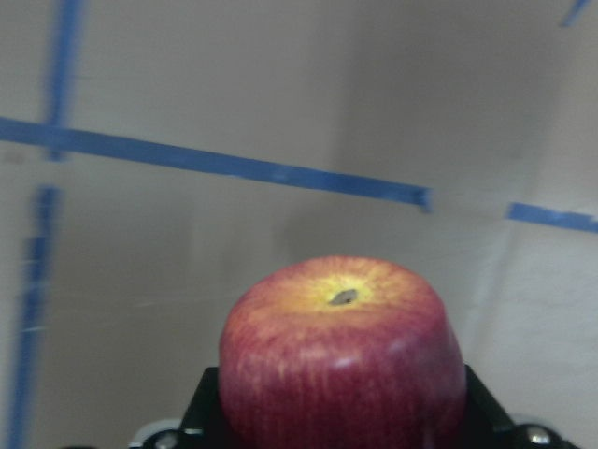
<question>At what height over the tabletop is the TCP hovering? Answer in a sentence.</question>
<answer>The tips are 3.0 inches up.</answer>
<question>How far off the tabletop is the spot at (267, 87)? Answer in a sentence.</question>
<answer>Its height is 0.0 inches.</answer>
